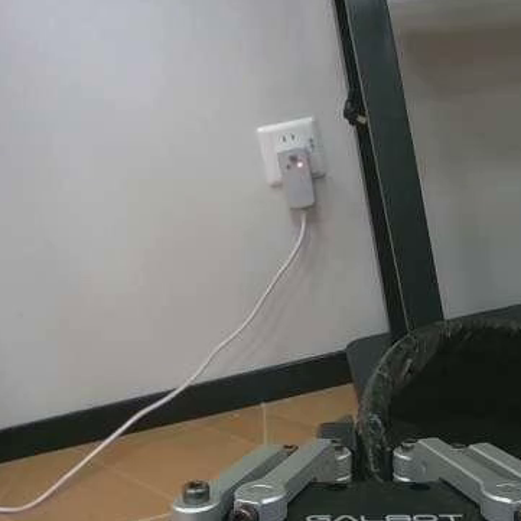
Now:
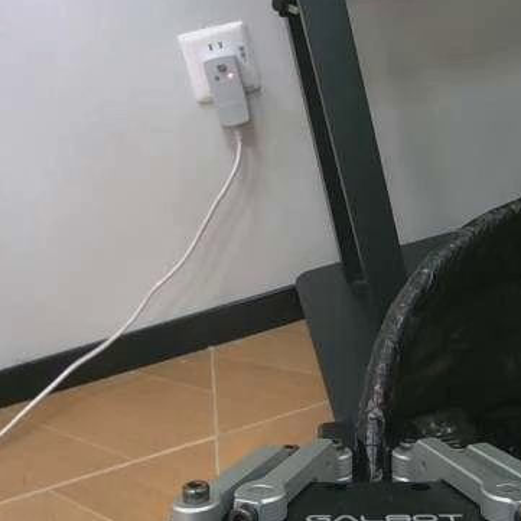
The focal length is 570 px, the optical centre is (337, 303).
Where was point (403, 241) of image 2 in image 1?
[448, 316]
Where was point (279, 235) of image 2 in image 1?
[333, 305]
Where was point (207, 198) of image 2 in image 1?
[270, 269]
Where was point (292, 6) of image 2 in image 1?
[361, 117]
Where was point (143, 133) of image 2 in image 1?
[219, 210]
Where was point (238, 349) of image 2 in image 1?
[289, 408]
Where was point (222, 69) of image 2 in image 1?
[293, 159]
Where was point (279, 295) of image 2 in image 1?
[330, 359]
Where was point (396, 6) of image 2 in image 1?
[451, 108]
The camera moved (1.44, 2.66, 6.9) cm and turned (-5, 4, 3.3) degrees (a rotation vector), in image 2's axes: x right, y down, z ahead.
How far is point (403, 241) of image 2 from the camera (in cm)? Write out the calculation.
Match in image 1: (448, 316)
Lens distortion: small
Without the rotation = (448, 316) rotated by (5, -4, -3.3) degrees = (407, 261)
Parallax in y = 261 − 241 = 20 px
Pixels from centre = 261 − 303 = -42 px
Depth = (focal length × move down − pixels from centre × move ahead) / parallax = (570 × 2.66 − (-42) × 6.9) / 20 = (1516.2 − (-289.8)) / 20 = 1806 / 20 = 90.3 cm
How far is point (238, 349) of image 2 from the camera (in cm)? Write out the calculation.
Match in image 1: (289, 408)
Lens distortion: small
Without the rotation = (289, 408) rotated by (5, -4, -3.3) degrees = (254, 362)
Parallax in x = 254 − 238 = 16 px
Pixels from centre = 254 − 337 = -83 px
Depth = (focal length × move right − pixels from centre × move ahead) / parallax = (570 × 1.44 − (-83) × 6.9) / 16 = (820.8 − (-572.7)) / 16 = 1393.5 / 16 = 87.1 cm
